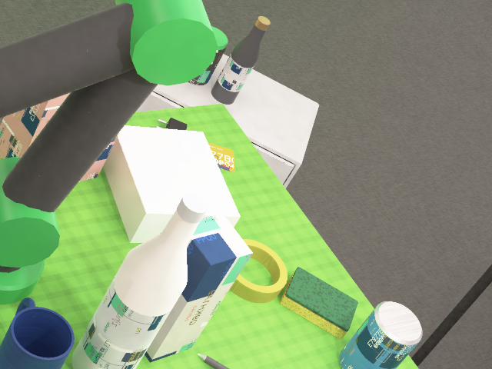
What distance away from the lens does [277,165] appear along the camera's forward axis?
2.582 m

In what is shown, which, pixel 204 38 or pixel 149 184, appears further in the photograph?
pixel 149 184

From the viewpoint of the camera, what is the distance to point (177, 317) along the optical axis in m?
1.363

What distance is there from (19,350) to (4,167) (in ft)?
0.769

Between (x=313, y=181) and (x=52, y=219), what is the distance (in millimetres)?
2078

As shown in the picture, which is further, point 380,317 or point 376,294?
point 376,294

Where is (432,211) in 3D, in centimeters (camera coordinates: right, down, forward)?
(58.5, 8.6, 350.5)

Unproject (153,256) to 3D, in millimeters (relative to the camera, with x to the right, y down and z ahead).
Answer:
(-102, 79, 1233)

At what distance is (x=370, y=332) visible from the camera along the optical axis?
4.941ft

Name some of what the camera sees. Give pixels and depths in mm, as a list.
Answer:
- can [383, 338]: 1490 mm

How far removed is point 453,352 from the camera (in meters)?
3.072

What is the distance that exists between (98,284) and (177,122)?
0.372 meters

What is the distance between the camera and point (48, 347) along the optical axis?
1.316 metres

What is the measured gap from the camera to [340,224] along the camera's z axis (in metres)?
3.257

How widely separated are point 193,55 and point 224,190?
0.474 m

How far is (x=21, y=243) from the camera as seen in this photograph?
4.332 feet

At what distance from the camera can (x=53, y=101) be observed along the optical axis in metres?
1.413
